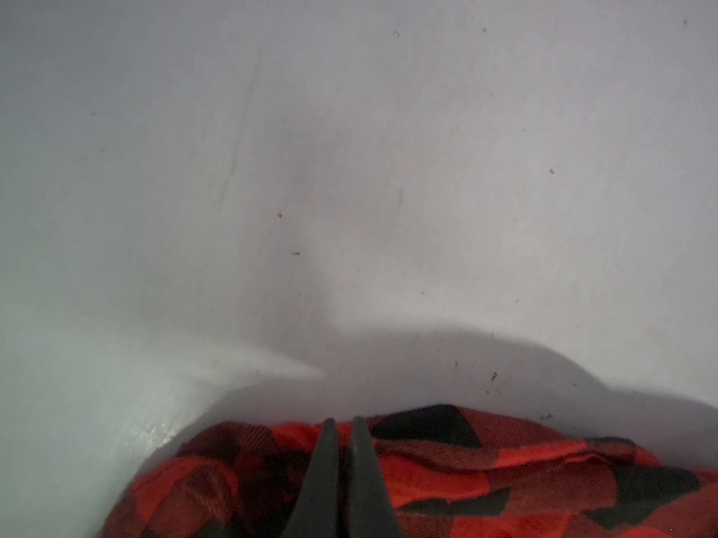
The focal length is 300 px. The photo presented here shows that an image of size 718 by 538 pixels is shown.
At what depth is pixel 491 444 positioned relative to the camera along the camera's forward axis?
0.122 metres

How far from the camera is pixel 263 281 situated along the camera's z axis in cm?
10.3

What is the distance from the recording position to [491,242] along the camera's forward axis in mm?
120

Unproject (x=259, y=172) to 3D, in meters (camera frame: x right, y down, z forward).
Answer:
(-0.033, -0.030, 0.097)

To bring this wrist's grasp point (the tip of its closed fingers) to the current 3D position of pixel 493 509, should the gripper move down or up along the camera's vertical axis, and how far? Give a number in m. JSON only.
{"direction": "down", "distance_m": 0.033}

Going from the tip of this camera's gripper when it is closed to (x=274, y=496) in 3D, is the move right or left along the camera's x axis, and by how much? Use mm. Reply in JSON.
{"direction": "left", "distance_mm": 25}

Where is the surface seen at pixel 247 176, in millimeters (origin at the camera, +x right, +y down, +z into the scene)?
(-37, -28, 97)

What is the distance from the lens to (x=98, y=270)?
3.56 inches

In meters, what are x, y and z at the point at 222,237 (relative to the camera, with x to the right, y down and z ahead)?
(-0.045, -0.010, 0.098)

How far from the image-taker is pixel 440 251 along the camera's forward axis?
0.379 feet

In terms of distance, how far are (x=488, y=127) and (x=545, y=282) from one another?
0.063m

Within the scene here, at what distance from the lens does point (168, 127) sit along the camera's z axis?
0.090 m

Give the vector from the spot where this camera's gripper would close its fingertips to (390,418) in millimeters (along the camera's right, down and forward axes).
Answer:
(17, 6, 27)

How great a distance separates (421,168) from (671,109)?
114 mm

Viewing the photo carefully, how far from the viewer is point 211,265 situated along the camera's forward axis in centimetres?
9.8

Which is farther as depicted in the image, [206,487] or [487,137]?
[487,137]

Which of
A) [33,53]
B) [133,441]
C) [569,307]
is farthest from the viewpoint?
[569,307]

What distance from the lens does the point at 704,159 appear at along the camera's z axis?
0.138 m

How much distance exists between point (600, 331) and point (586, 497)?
0.203 ft

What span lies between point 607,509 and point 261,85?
197 millimetres

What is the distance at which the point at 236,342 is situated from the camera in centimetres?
10.4

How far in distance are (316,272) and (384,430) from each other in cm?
6.4

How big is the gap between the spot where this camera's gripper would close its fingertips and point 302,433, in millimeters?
23

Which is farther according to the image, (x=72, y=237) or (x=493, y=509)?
(x=493, y=509)

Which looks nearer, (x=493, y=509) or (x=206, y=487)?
(x=206, y=487)

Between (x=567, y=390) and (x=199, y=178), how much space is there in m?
0.169

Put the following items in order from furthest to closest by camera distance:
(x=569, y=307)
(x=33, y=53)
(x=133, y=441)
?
(x=569, y=307)
(x=133, y=441)
(x=33, y=53)
